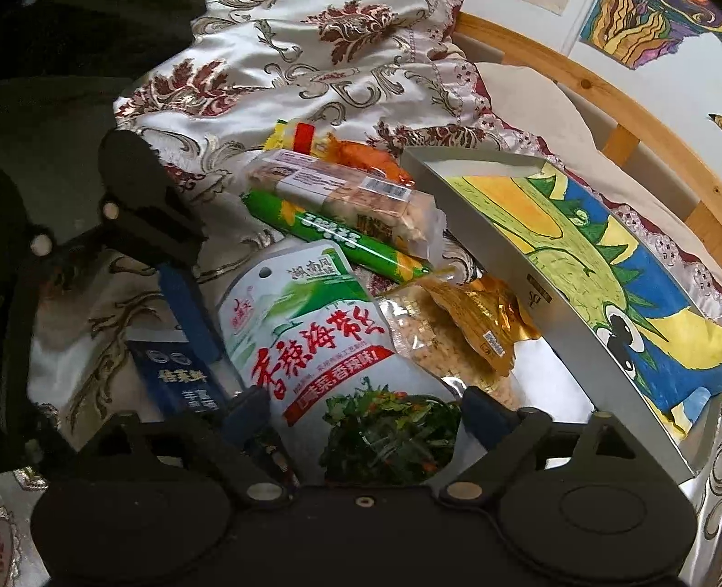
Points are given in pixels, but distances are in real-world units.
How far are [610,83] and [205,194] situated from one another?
2.239 ft

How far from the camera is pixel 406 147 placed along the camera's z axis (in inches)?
11.85

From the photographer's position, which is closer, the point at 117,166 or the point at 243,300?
the point at 117,166

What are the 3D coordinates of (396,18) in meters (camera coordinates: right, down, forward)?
(0.058, -0.464, 0.434)

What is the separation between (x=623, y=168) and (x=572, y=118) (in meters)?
0.12

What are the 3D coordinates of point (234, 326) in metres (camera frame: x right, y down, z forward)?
(-0.067, 0.017, 0.172)

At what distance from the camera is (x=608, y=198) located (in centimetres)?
37.3

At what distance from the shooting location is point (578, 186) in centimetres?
37.6

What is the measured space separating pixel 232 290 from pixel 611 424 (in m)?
0.18

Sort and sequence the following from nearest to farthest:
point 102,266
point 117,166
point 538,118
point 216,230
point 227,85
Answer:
point 117,166
point 102,266
point 216,230
point 227,85
point 538,118

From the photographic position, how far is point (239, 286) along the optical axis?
0.591 ft

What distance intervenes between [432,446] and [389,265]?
11.2 cm

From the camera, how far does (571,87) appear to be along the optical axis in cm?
43.6

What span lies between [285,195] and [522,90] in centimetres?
49.5

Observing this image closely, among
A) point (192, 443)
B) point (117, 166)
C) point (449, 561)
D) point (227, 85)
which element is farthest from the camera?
point (227, 85)

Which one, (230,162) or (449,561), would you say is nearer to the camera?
(449,561)

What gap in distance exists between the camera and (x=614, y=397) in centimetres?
15.7

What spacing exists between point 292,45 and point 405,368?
18.75 inches

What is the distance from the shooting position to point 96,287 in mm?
153

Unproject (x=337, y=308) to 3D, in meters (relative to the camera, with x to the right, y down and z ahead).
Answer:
(-0.011, 0.007, 0.165)

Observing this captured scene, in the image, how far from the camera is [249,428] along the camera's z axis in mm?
114

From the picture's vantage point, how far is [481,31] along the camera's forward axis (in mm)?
522

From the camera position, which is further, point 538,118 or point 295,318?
point 538,118
